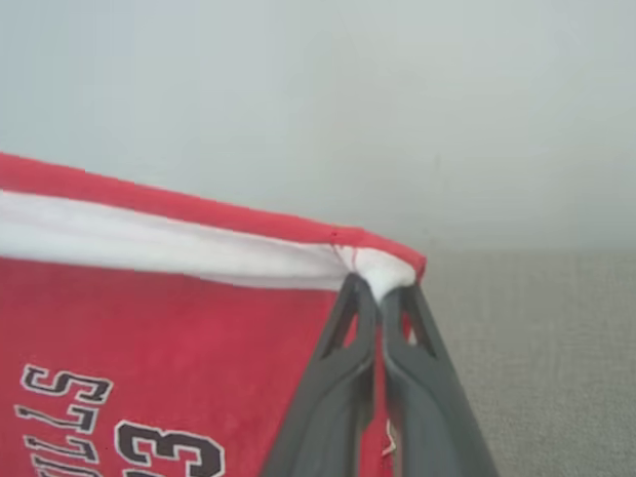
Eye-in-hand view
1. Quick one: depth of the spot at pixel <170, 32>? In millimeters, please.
563 mm.
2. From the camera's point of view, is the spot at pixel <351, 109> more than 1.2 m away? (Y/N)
N.
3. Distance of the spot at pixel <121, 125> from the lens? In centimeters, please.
66.6 cm.
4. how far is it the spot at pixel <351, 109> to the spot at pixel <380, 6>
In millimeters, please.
106 mm.
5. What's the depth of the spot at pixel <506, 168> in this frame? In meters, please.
0.501 m.
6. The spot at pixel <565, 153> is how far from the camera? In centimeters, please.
46.7 cm.
